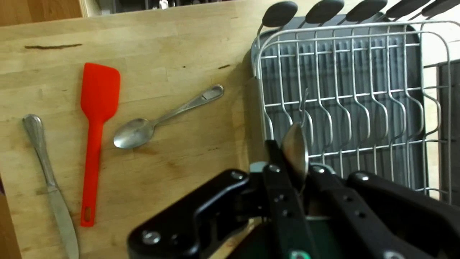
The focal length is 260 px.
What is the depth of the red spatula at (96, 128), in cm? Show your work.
Actual size ~ 26.1 cm
Edges: (88, 226), (102, 65)
Size in the image = sqrt((102 - 88)**2 + (226 - 65)**2) = 162 px
Distance from the camera = focal length * actual size / size in the image = 260 * 26.1 / 162 = 41.9 cm
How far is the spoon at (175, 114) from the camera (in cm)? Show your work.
Actual size ~ 18.9 cm
Edges: (113, 142), (222, 94)
Size in the image = sqrt((222 - 113)**2 + (142 - 94)**2) = 119 px
Distance from the camera = focal length * actual size / size in the image = 260 * 18.9 / 119 = 41.3 cm
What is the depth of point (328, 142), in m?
0.433
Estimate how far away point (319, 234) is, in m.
0.088
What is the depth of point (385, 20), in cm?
40.2
